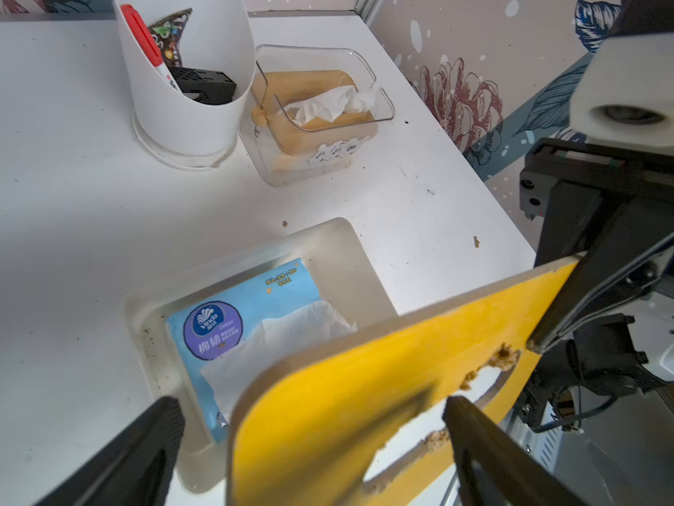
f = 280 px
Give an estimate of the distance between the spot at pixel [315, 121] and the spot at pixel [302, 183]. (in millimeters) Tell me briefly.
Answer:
Somewhere around 111 millimetres.
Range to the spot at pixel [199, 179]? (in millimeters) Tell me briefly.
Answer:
Estimated at 335 millimetres.
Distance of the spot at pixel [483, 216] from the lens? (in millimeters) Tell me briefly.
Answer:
618 millimetres or so.
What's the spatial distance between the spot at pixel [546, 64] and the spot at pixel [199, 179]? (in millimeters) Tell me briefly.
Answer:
About 677 millimetres apart.
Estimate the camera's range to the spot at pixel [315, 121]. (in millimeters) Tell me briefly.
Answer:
Around 313 millimetres.
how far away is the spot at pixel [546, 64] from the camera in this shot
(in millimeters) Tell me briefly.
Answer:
580 millimetres.
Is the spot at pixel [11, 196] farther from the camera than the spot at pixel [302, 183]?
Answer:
no
